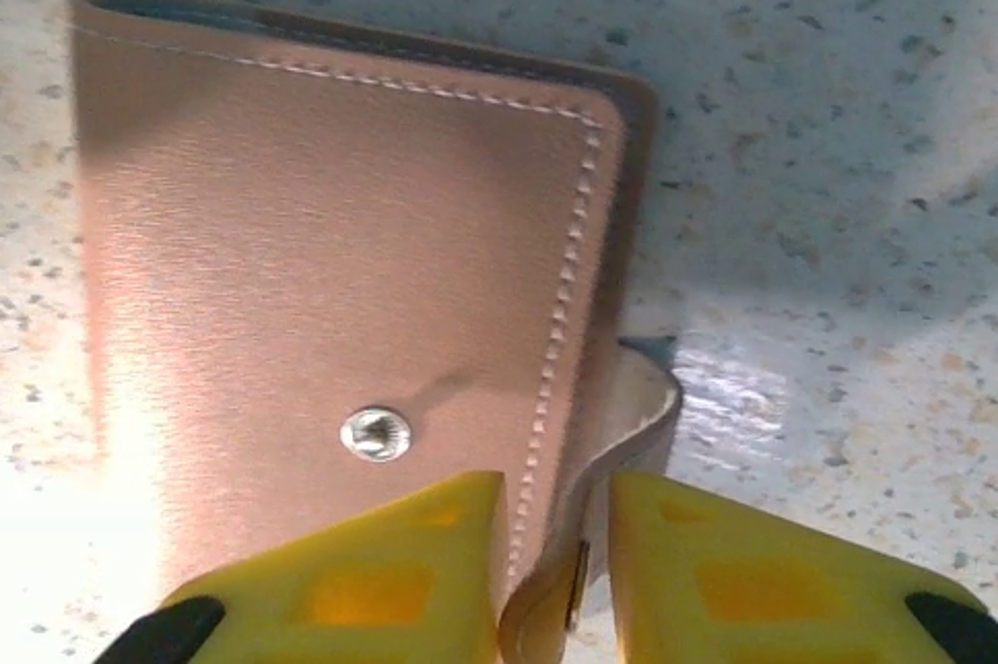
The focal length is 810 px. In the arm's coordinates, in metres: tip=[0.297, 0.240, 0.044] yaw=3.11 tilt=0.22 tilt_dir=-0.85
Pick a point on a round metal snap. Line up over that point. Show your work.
Round metal snap: at (374, 432)
Where the gripper would land: (557, 512)
Gap right in the image: about -0.029 m
Gap up in the image: about -0.002 m
Image right, in the arm's axes = (cos(yaw), sin(yaw)) = (cos(3.11), sin(3.11)) = (-1.000, 0.032)
Image up, in the arm's axes = (-sin(yaw), cos(yaw)) = (-0.032, -1.000)
Move = gap right * image right + gap up * image up = -0.029 * (-1.000, 0.032) + (-0.002) * (-0.032, -1.000) = (0.029, 0.001) m
Target = tip + move = (0.297, 0.240) + (0.029, 0.001) = (0.326, 0.241) m
Distance to move = sqrt(0.029^2 + 0.001^2) = 0.029 m
Lined up before the move (within 0.02 m)? 0.029 >= 0.02, so no
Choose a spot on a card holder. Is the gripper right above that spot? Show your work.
Card holder: at (361, 234)
Where the gripper would land: (557, 512)
Gap right in the image: about -0.027 m
Gap up in the image: about 0.029 m
Image right, in the arm's axes = (cos(yaw), sin(yaw)) = (cos(3.11), sin(3.11)) = (-1.000, 0.032)
Image up, in the arm's axes = (-sin(yaw), cos(yaw)) = (-0.032, -1.000)
Move = gap right * image right + gap up * image up = -0.027 * (-1.000, 0.032) + 0.029 * (-0.032, -1.000) = (0.026, -0.030) m
Target = tip + move = (0.297, 0.240) + (0.026, -0.030) = (0.323, 0.210) m
Distance to move = sqrt(0.026^2 + (-0.030)^2) = 0.040 m
Lined up (within 0.02 m)? 0.040 >= 0.02, so no
